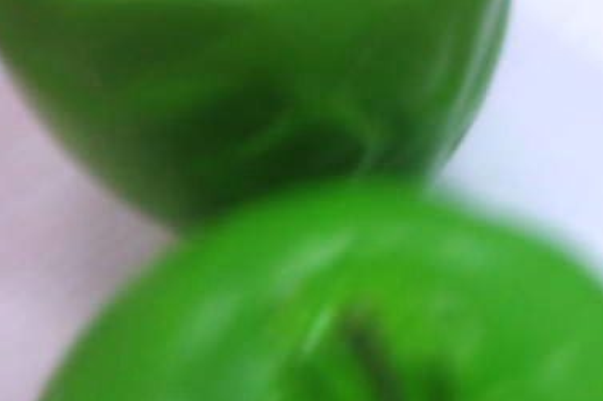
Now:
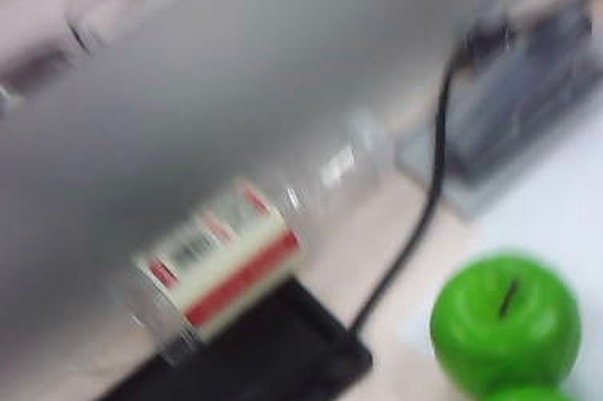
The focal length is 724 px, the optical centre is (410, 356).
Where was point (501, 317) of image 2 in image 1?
out of view
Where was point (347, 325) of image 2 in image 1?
out of view
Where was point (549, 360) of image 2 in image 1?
[420, 59]
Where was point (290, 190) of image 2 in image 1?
out of view
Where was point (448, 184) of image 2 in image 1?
out of view
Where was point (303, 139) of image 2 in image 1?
out of view
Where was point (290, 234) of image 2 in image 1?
out of view
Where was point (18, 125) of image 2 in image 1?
out of view
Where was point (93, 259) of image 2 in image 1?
out of view
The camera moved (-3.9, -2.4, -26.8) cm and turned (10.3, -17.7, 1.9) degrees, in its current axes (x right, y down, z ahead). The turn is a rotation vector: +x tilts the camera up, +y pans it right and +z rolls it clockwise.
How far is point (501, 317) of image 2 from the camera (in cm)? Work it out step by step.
Same point in image 1: out of view, so can't triangulate
Estimated depth ≈ 36.1 cm
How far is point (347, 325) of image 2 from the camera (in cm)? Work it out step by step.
Same point in image 1: out of view, so can't triangulate
Estimated depth ≈ 46.0 cm
